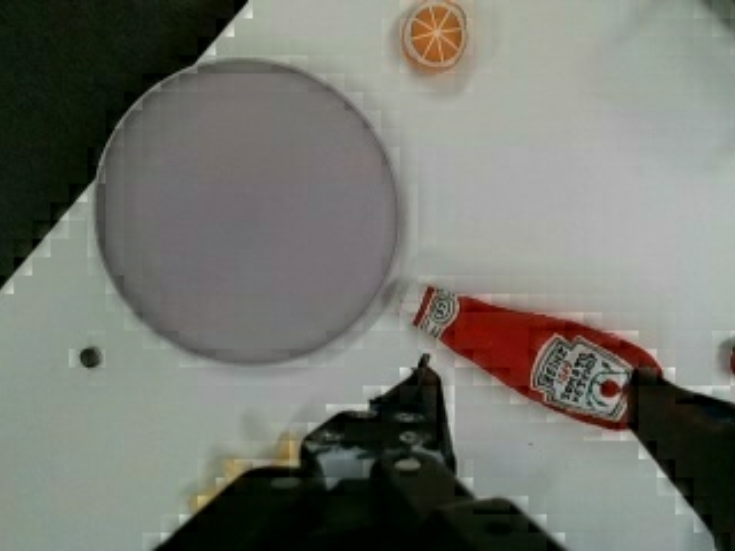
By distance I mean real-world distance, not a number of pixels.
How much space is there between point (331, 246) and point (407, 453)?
0.47 m

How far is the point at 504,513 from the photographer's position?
88 mm

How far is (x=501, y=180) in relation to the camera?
583 mm

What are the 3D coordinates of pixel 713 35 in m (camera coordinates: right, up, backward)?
(0.291, 0.202, -0.583)

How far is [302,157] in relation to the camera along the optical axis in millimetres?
575

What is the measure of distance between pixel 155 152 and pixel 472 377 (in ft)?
1.03

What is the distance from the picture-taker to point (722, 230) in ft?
1.92

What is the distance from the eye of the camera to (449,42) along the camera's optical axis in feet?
1.90

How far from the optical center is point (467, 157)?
58.3 centimetres

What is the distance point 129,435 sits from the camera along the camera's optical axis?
590 mm

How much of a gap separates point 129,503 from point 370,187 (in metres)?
0.32

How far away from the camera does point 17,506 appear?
58.8cm

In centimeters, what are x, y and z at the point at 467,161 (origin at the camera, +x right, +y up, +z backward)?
(8.3, 9.4, -58.4)

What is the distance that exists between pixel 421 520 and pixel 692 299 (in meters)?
0.56

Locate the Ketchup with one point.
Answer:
(536, 354)
